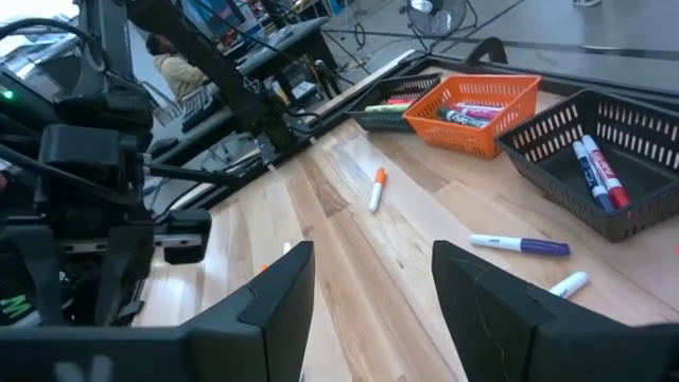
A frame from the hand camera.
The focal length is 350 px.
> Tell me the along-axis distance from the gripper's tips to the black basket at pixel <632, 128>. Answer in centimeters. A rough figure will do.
22 cm from the fingertips.
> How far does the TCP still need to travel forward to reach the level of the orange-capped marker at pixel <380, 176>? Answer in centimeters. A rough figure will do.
It's 38 cm.
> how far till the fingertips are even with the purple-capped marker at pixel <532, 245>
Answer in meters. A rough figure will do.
Close to 0.17 m.
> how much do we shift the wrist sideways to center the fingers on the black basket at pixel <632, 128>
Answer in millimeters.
Roughly 263 mm right.
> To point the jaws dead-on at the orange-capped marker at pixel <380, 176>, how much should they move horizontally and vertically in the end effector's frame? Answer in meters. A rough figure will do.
It's 0.05 m right and 0.10 m down in the gripper's frame.
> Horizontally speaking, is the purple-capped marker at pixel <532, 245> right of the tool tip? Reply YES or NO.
YES
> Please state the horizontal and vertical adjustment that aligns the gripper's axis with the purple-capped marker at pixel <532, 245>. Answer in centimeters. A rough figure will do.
Shift 16 cm right and 9 cm down.
